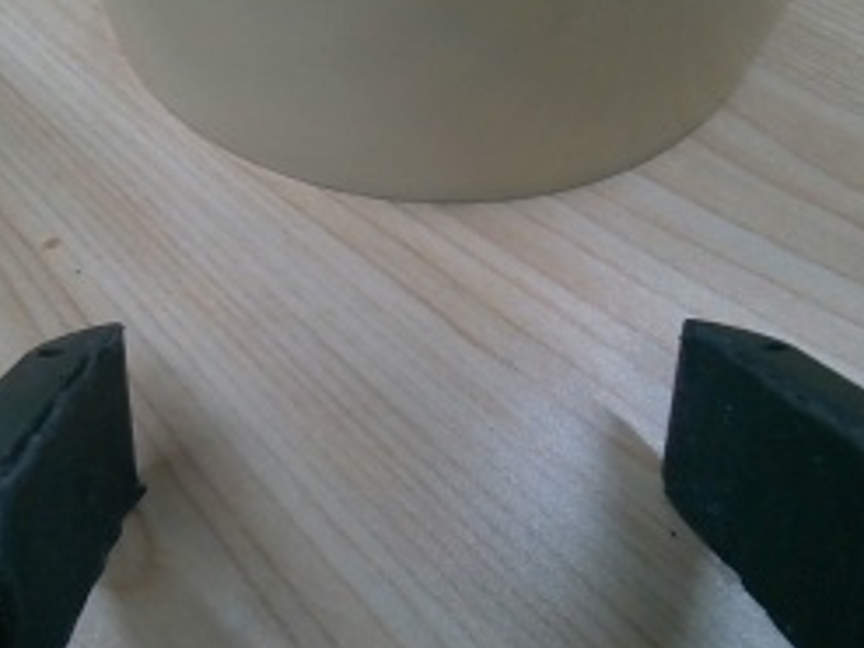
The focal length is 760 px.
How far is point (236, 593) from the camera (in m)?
0.10
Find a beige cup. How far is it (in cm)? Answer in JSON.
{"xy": [435, 47], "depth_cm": 10.0}
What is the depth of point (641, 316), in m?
0.12
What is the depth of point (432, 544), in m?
0.10
